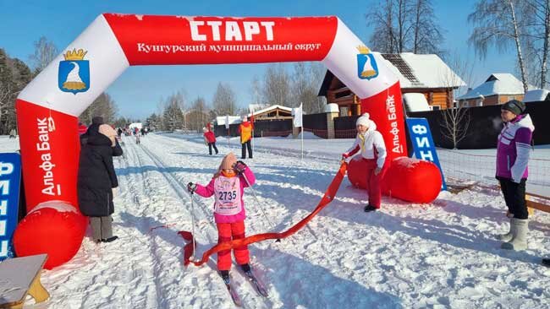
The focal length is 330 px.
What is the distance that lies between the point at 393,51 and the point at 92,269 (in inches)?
1443

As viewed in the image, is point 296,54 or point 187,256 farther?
point 296,54

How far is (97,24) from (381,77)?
4.97 metres

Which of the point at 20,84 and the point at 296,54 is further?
the point at 20,84

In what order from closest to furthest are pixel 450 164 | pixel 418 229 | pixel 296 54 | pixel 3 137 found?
1. pixel 418 229
2. pixel 296 54
3. pixel 450 164
4. pixel 3 137

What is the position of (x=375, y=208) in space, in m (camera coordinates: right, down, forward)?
(1.75, 0.95, 5.82)

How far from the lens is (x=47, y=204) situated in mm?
4500

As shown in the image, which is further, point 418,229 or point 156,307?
point 418,229

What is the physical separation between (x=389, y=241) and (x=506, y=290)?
1.52m

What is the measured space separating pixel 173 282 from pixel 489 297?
123 inches

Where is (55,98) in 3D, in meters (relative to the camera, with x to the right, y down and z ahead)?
(-3.11, -0.80, 4.73)

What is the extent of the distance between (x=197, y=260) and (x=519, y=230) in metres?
3.92

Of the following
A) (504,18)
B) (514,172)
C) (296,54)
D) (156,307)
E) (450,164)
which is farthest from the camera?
(504,18)

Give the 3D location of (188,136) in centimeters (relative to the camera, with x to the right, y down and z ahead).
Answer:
(-1308, -274, 5031)

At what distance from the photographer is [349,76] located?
21.2ft

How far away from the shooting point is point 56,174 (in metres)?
4.68

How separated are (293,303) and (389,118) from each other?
4554mm

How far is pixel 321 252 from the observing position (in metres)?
4.25

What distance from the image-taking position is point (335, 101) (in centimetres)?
2741

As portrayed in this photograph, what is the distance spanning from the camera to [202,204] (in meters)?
7.03

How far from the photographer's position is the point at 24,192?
4.84m

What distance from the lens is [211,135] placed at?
18094mm

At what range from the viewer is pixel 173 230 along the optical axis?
18.0 ft
